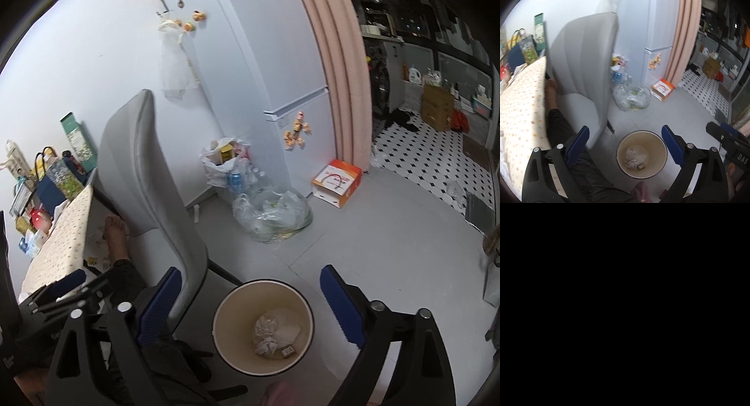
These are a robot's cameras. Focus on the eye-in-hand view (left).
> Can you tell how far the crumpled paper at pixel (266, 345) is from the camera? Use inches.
Estimated at 20.3 in.
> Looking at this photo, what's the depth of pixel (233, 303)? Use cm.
Looks like 46.5 cm.
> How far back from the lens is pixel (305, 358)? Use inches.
Depth: 22.9 in.
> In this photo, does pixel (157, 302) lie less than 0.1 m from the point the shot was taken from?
yep
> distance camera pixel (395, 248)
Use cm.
It's 73.0 cm away.
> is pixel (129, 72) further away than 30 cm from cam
yep
